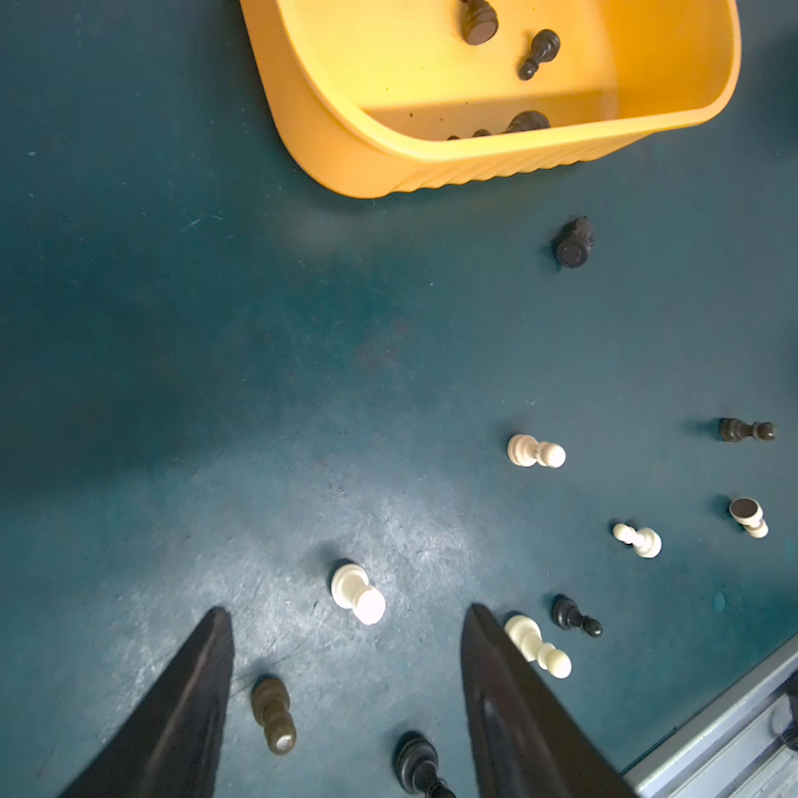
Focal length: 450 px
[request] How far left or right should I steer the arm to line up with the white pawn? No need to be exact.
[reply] Right: 5 millimetres
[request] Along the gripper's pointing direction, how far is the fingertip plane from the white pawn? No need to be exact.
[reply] 62 millimetres
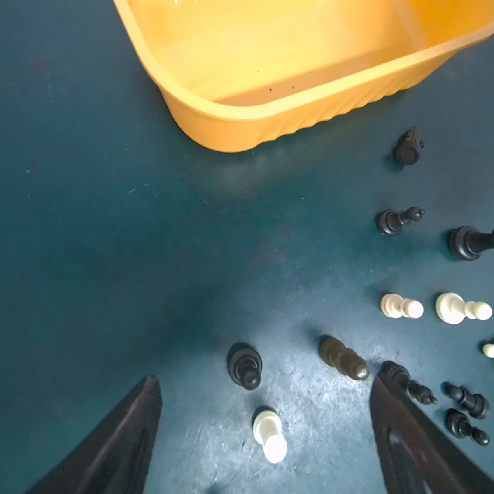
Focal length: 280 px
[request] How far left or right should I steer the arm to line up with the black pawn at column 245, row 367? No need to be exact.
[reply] Left: 10 millimetres
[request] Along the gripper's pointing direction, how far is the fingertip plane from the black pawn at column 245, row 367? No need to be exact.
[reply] 45 millimetres
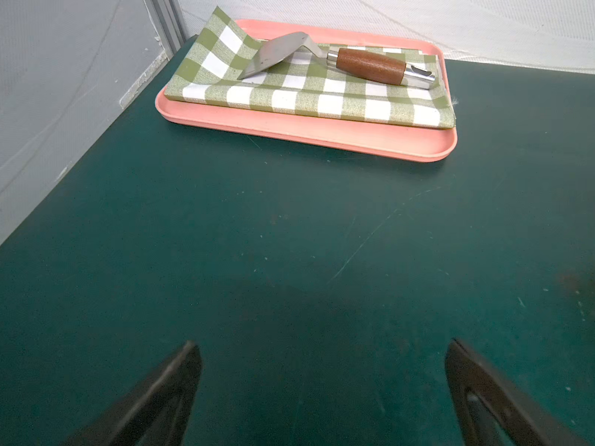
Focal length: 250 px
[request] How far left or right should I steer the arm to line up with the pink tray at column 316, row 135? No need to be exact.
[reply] Left: 6 millimetres
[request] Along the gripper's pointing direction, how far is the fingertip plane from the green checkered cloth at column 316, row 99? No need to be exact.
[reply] 199 millimetres
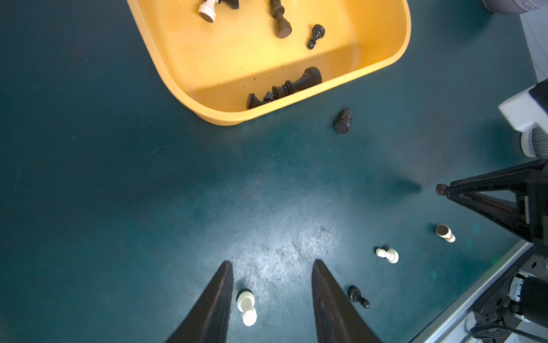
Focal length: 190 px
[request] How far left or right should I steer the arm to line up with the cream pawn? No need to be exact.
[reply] Left: 24 millimetres
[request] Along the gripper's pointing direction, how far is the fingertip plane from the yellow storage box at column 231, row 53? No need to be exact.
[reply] 165 millimetres
